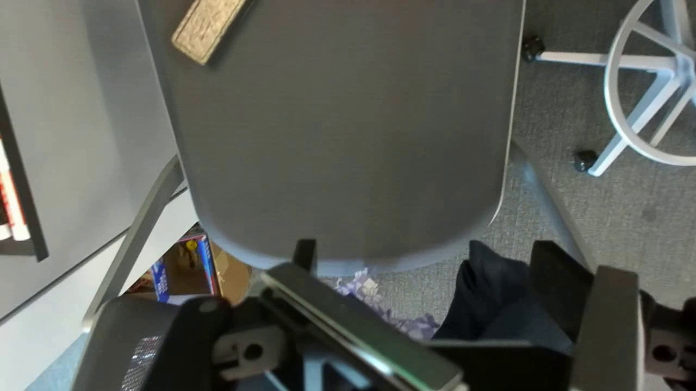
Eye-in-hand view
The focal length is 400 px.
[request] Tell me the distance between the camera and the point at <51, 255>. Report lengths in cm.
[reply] 58.0 centimeters
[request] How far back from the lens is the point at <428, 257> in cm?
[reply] 60.2 centimeters
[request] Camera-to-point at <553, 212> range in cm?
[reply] 47.4 centimeters
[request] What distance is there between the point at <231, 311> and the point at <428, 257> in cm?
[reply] 52.3 centimeters
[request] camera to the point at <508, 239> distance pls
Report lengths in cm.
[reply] 133.9 centimeters
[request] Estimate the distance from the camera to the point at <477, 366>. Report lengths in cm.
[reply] 8.4 centimeters
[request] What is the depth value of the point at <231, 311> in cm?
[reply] 10.5 centimeters
